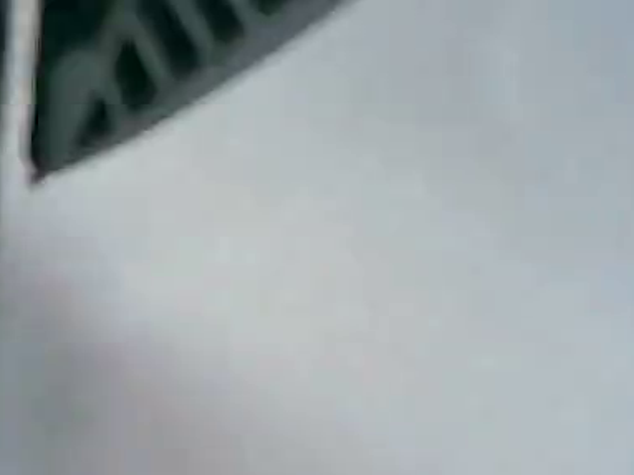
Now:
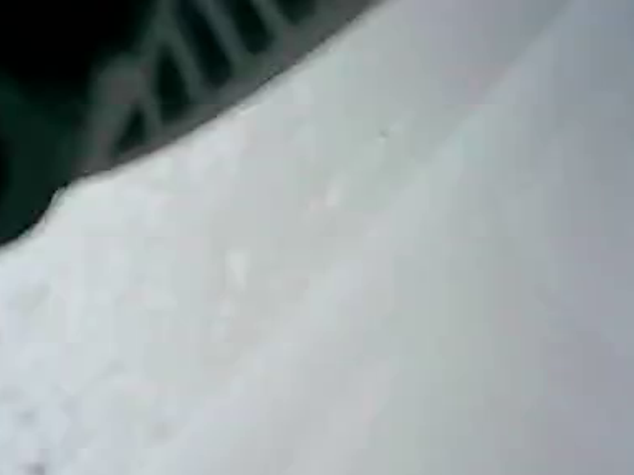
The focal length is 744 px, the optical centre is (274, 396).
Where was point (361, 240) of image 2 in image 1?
out of view
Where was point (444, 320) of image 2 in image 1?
out of view
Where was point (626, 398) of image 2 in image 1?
out of view
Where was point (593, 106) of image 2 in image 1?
out of view
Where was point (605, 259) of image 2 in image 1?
out of view
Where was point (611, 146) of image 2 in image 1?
out of view
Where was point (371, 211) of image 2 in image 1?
out of view
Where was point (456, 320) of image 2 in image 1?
out of view
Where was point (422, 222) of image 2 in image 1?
out of view
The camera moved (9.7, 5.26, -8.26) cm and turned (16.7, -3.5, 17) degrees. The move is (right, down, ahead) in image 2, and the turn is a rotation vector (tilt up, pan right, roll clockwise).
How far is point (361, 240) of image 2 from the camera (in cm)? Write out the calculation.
Match in image 1: out of view, so can't triangulate
Depth ~ 21.9 cm
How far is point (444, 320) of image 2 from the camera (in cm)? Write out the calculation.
Match in image 1: out of view, so can't triangulate
Depth ~ 22.6 cm
